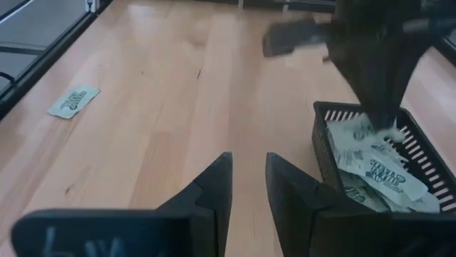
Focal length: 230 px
the black tray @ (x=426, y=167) left-right relation to gripper - right
the black tray offset from the gripper tips along pointing direction - 106 mm
